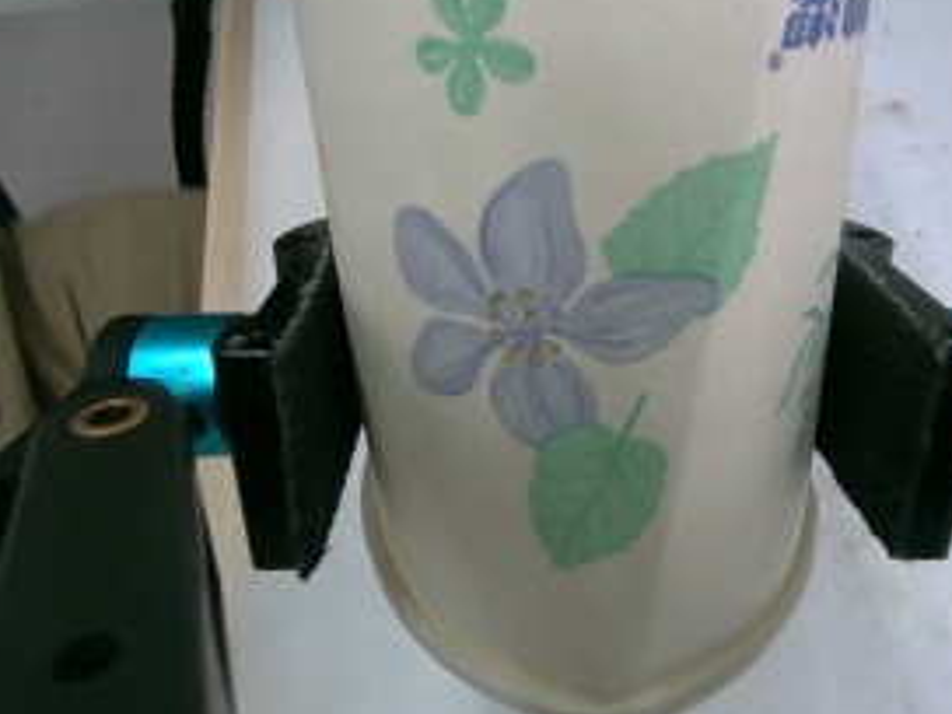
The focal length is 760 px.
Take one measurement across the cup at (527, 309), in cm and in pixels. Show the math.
Actual size ≈ 5.3 cm
Edge pixels: (348, 309), (827, 309)
Apparent size = 827 - 348 = 479 px
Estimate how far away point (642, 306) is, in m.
0.07
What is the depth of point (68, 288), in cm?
32.6
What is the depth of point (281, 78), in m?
0.26
